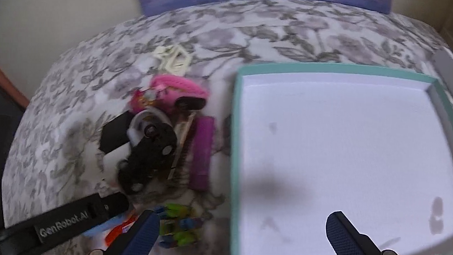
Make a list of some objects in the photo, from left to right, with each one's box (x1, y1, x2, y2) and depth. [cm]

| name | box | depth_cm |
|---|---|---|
| pink toy | [150, 74, 209, 112] | 19.0 |
| green blue toy | [154, 204, 203, 248] | 14.7 |
| purple box | [188, 116, 215, 191] | 20.5 |

